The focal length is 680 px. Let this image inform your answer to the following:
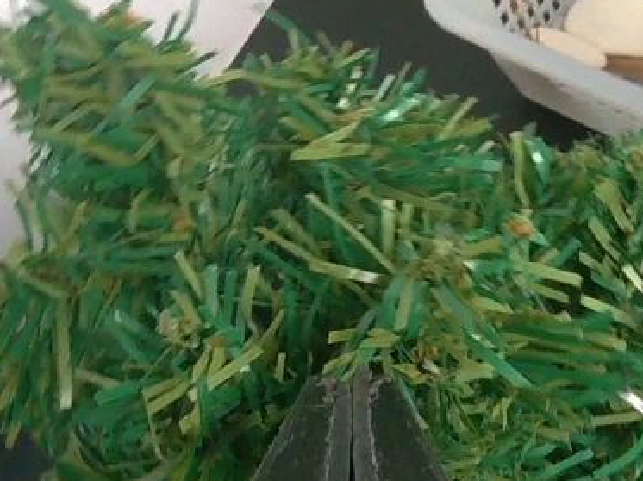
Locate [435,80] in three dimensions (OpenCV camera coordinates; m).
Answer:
(0.075, -0.106, 0.439)

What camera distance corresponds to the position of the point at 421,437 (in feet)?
0.24

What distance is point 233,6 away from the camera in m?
0.49

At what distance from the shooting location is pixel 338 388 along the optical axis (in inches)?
3.49

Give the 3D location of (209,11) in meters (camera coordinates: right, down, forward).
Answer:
(-0.079, -0.163, 0.472)

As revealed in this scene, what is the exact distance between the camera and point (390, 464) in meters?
0.07

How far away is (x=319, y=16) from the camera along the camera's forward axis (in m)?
0.50

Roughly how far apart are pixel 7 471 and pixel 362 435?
1.369 feet

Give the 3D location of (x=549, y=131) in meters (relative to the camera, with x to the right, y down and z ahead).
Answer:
(0.136, -0.065, 0.395)

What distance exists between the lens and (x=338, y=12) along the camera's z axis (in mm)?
492

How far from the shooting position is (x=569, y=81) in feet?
0.94

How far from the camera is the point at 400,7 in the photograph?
1.557 feet

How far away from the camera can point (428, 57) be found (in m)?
0.45
